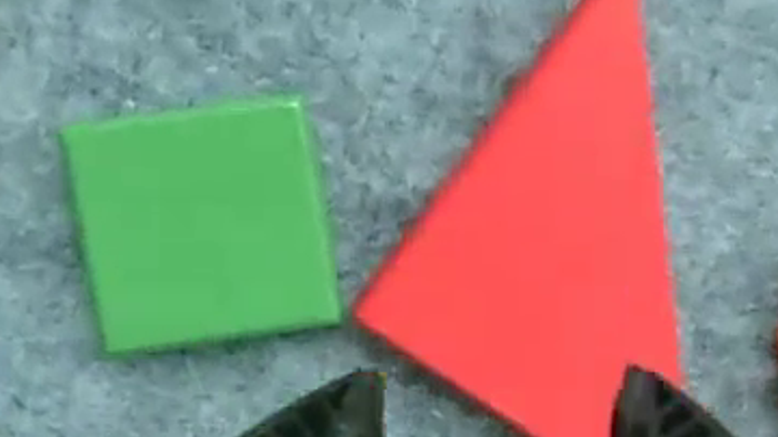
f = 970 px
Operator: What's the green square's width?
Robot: 3.6 centimetres
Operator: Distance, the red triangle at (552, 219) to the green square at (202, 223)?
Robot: 5.3 centimetres
